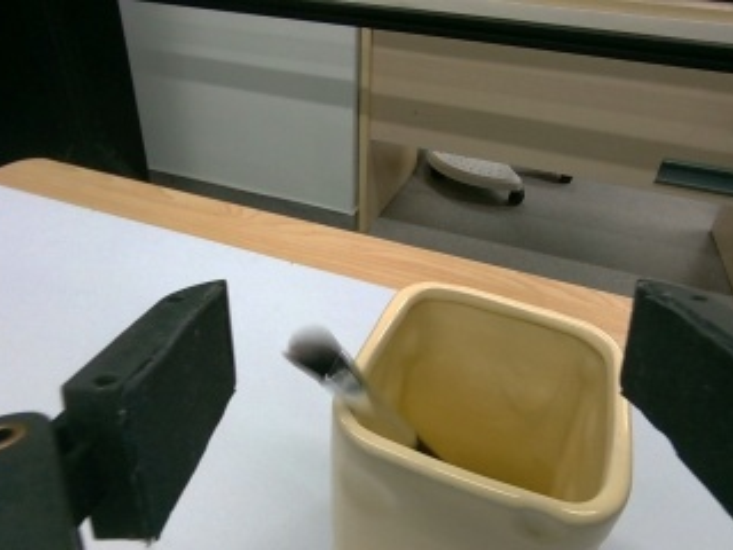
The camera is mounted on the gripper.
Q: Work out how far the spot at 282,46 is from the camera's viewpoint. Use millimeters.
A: Close to 1390 mm.
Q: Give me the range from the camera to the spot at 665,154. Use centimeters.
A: Approximately 116.1 cm.
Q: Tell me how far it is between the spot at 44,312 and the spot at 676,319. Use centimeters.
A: About 37.0 cm.
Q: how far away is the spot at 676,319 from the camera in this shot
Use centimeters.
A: The camera is 8.1 cm from the spot at 676,319.
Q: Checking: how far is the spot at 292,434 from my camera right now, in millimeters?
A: Somewhere near 264 mm.
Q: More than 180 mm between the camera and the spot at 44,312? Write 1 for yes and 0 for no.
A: 1
